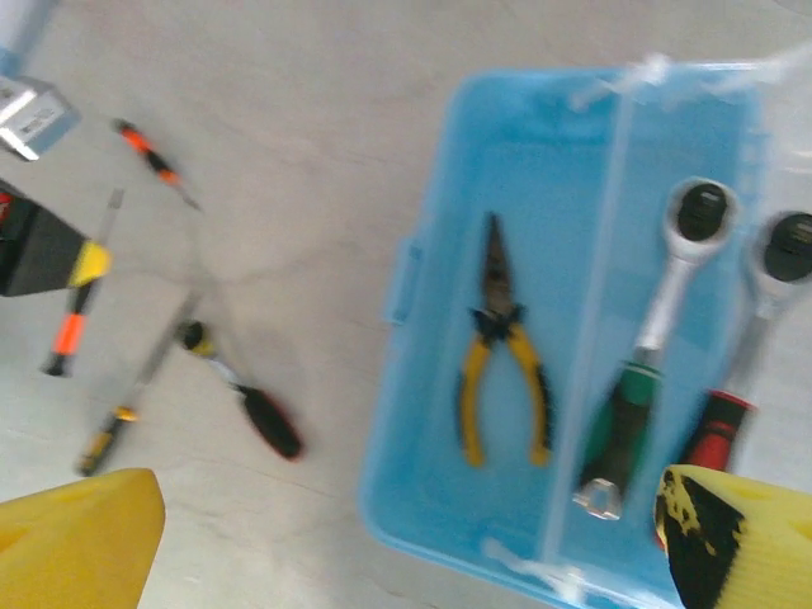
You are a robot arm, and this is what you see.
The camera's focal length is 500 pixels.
**Question:** Would moving right or moving left take the gripper away from the red-handled wrench at pixel (749, 344)?
**Answer:** Left.

**Question:** For avoiding the green-handled wrench at pixel (654, 335), which lateral direction is correct for the gripper?
**Answer:** Left.

